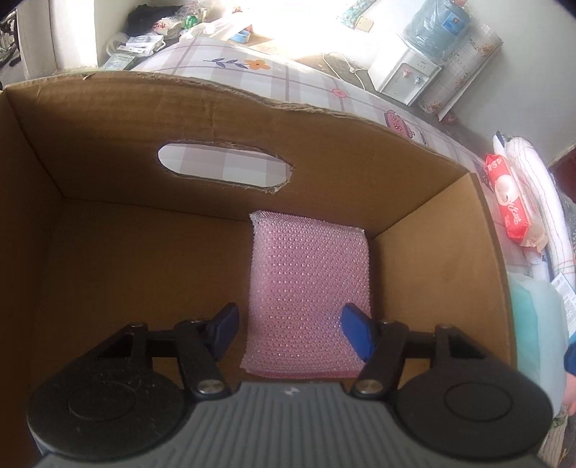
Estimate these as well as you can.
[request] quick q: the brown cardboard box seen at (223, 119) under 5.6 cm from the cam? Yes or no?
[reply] No.
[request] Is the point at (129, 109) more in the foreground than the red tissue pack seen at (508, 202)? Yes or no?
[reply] Yes.
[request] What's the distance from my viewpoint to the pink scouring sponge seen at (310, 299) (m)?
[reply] Approximately 0.166 m.
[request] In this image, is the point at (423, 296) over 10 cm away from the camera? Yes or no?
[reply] Yes.
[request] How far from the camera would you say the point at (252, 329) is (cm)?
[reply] Its depth is about 15.7 cm.
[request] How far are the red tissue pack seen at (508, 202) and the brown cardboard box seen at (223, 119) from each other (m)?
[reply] approx 0.465 m
